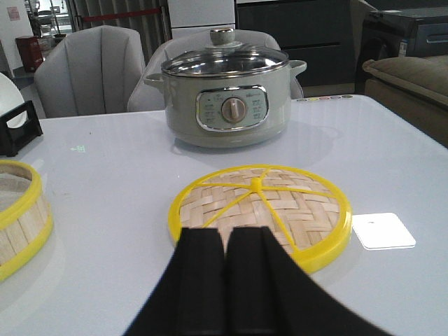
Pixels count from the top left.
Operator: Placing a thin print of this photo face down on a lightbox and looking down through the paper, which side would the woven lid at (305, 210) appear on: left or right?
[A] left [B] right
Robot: A
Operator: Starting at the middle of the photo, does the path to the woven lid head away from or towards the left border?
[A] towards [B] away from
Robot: B
